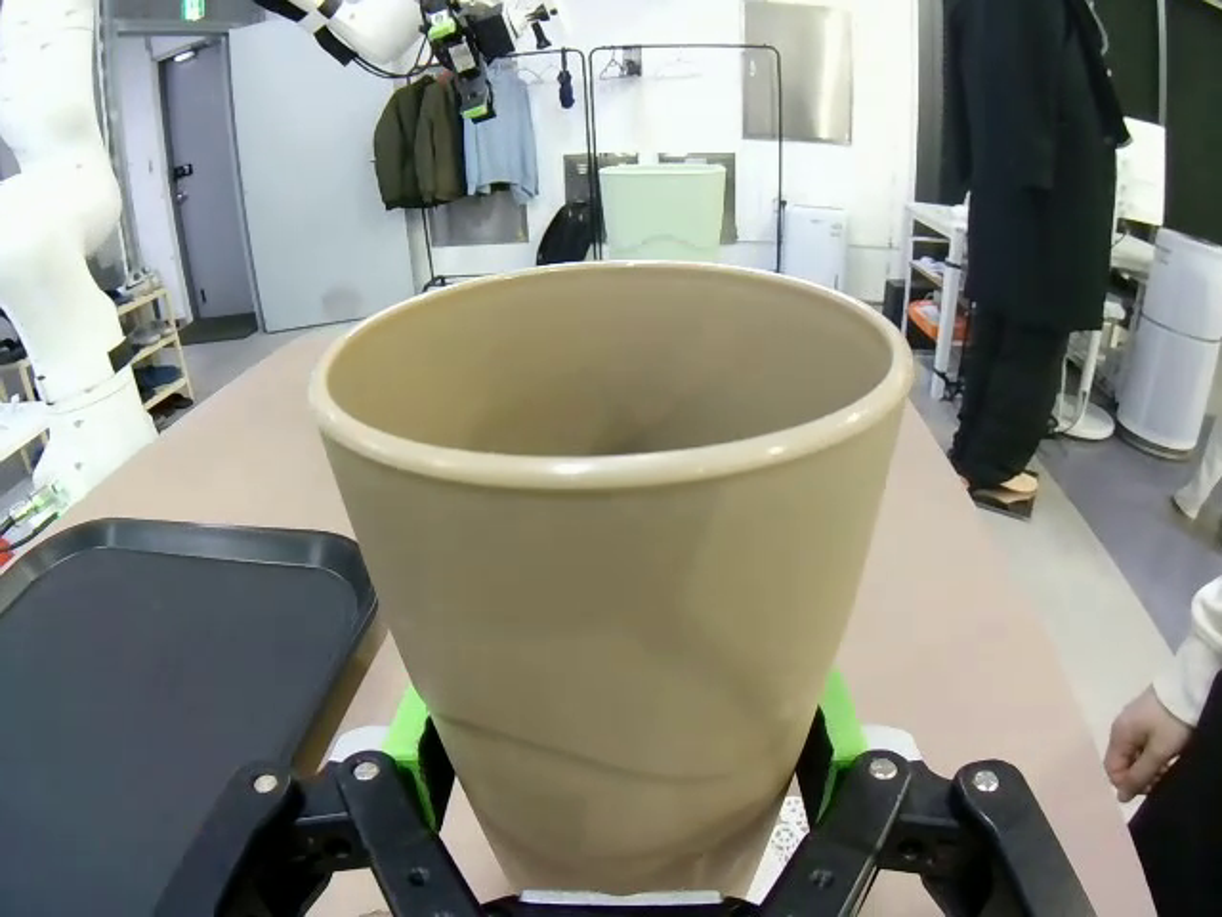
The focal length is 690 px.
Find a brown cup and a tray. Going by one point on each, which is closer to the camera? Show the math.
Brown cup: at (625, 553), depth ~ 6.5 cm
Tray: at (176, 654), depth ~ 26.0 cm
Comparison: 6.5 < 26.0
Closer: brown cup
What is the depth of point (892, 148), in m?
3.321
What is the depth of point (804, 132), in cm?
332.5
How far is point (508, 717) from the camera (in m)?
0.084
